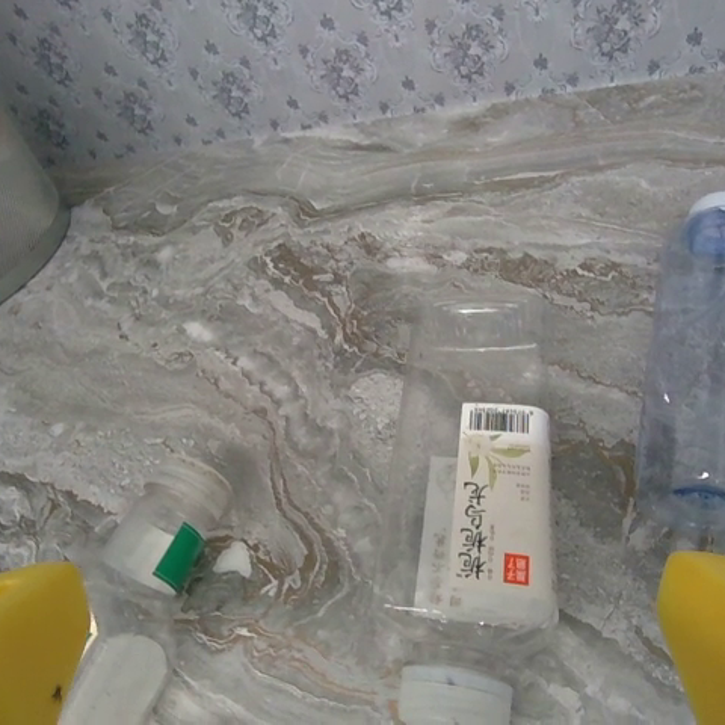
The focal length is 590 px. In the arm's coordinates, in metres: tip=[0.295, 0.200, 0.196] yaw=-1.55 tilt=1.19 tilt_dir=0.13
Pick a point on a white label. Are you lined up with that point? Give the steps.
White label: pixel (484, 514)
Going straight down, the gripper lands: below the picture
Error right in the picture ≈ 0.010 m
Error up in the picture ≈ 0.074 m
Picture right, in the arm's axes = (cos(yaw), sin(yaw)) = (cos(-1.55), sin(-1.55)) = (0.021, -1.000)
Picture up, in the arm's axes = (-sin(yaw), cos(yaw)) = (1.000, 0.021)
Move = error right × picture right + error up × picture up = 0.010 × (0.021, -1.000) + 0.074 × (1.000, 0.021) = (0.074, -0.008) m
Target = tip + move = (0.295, 0.200) + (0.074, -0.008) = (0.369, 0.192) m
Length of the move = √(0.074² + (-0.008)²) = 0.074 m
Lined up (within 0.02 m)? 0.074 ≥ 0.02, so no
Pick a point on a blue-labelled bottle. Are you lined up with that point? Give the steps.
Blue-labelled bottle: pixel (719, 378)
Going straight down, the gripper lands: below the picture
Error right in the picture ≈ 0.110 m
Error up in the picture ≈ 0.114 m
Picture right, in the arm's axes = (cos(yaw), sin(yaw)) = (cos(-1.55), sin(-1.55)) = (0.021, -1.000)
Picture up, in the arm's axes = (-sin(yaw), cos(yaw)) = (1.000, 0.021)
Move = error right × picture right + error up × picture up = 0.110 × (0.021, -1.000) + 0.114 × (1.000, 0.021) = (0.116, -0.108) m
Target = tip + move = (0.295, 0.200) + (0.116, -0.108) = (0.411, 0.092) m
Length of the move = √(0.116² + (-0.108)²) = 0.158 m
Lined up (within 0.02 m)? 0.158 ≥ 0.02, so no
